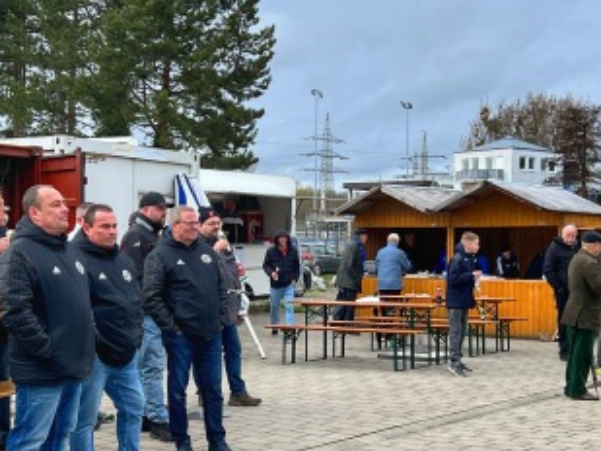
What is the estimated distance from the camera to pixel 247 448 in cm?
849

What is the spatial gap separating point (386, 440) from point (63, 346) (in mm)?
3994

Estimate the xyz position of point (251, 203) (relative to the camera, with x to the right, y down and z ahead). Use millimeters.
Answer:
(-1169, -533, 25752)

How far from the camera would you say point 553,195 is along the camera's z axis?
68.6 ft

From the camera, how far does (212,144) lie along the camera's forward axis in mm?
35046

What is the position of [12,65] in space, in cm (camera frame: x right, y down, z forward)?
(-984, -548, 3661)

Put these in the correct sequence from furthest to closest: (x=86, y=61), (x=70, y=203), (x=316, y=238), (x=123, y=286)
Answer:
(x=316, y=238) → (x=86, y=61) → (x=70, y=203) → (x=123, y=286)

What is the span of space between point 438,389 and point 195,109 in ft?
79.5

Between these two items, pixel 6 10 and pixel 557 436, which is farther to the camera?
pixel 6 10

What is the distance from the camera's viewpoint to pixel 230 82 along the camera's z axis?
35594 millimetres

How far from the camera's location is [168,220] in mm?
8007

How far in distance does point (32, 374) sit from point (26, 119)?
2958 centimetres

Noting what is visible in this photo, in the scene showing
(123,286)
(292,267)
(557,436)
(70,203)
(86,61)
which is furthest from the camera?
(86,61)

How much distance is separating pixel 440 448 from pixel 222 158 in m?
27.4

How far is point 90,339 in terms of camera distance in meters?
5.90

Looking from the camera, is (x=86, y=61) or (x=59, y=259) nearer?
(x=59, y=259)

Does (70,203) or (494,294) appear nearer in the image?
(70,203)

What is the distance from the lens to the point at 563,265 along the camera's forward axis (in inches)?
591

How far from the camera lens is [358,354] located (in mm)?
16286

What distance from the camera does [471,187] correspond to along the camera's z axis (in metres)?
20.1

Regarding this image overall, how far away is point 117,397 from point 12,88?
96.5ft

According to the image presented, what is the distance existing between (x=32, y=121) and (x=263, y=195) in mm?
11880

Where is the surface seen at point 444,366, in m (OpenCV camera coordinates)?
(1.94, 1.91, 14.56)
